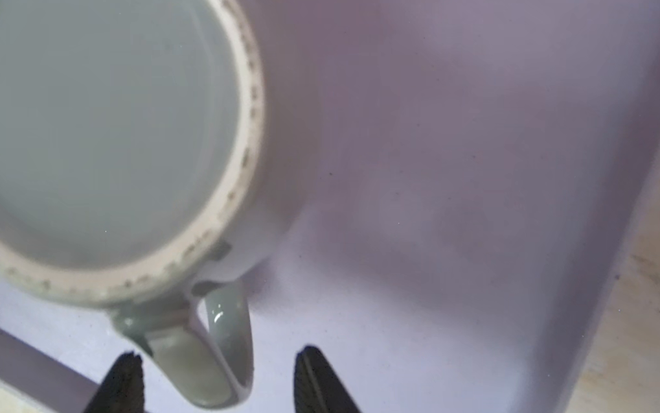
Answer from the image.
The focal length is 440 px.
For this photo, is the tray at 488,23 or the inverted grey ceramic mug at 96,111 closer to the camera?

The inverted grey ceramic mug.

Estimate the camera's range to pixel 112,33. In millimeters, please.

58 millimeters.

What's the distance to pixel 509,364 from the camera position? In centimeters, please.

17.7 centimeters.

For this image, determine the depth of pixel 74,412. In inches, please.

6.0 inches.

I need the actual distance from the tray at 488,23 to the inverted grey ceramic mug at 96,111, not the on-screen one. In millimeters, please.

143 millimeters.

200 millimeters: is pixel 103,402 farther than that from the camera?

No.

